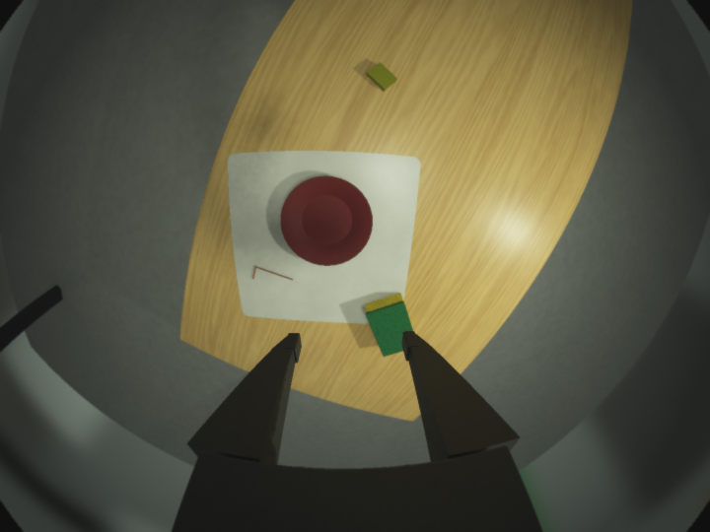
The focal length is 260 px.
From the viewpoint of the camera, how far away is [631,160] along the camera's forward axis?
108.6cm

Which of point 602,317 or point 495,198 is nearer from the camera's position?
point 495,198

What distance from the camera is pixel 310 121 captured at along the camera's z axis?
0.371 metres

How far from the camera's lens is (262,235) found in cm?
44.5

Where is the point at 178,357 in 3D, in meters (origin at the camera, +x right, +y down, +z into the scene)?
(-1.410, 0.731, 1.707)

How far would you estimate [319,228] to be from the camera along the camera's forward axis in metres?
0.438

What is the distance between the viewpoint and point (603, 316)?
163.3 cm

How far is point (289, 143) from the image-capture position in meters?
0.385

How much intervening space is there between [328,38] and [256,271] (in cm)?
43.1

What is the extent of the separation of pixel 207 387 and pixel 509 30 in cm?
262.9

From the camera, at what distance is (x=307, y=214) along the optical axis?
42.8 cm

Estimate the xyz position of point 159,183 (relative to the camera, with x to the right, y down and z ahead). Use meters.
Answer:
(-1.136, -0.478, 1.191)

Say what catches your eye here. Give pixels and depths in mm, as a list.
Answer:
- plate [326,221]: 433 mm
- hex key [269,272]: 470 mm
- block [382,77]: 329 mm
- sponge [389,322]: 473 mm

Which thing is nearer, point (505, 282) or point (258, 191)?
point (258, 191)

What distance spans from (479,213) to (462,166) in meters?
0.091

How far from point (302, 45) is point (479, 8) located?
1.085 feet

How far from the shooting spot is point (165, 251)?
135.7cm

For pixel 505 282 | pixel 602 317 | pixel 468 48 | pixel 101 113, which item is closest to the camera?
pixel 468 48
